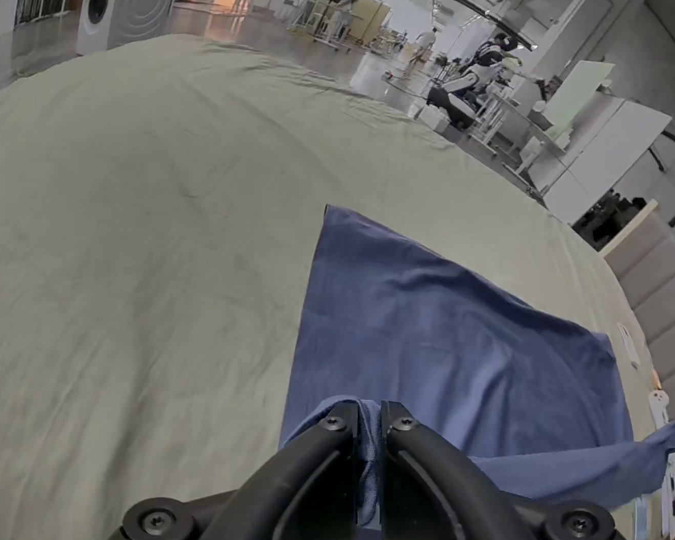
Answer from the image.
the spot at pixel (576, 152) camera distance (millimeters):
2491
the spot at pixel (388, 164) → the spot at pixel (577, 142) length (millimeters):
3748
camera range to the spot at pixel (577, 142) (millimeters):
2523
